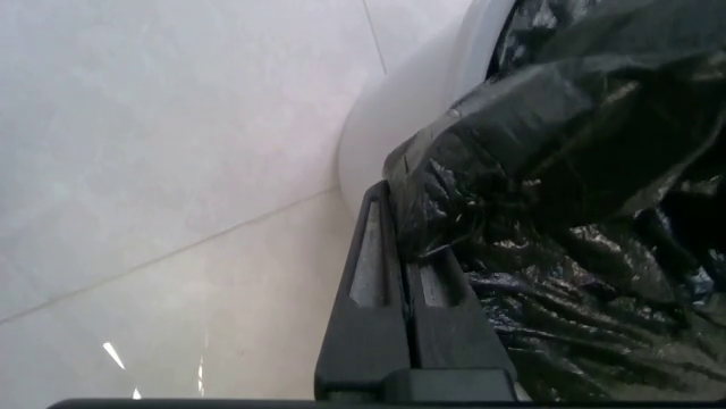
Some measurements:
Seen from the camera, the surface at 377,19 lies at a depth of 0.355m.
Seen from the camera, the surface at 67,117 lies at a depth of 0.286m.
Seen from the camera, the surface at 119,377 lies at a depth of 0.322m.
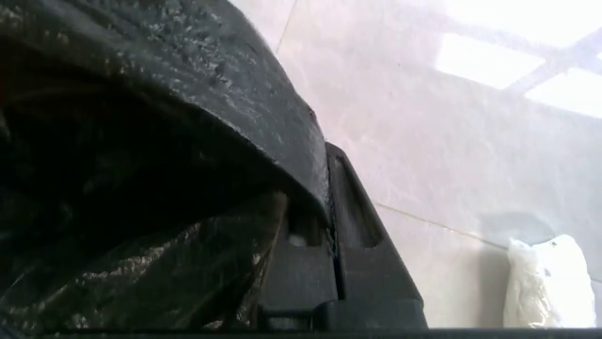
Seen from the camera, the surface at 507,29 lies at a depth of 0.408m.
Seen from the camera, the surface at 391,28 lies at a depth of 0.412m.
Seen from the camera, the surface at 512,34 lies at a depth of 0.407m.
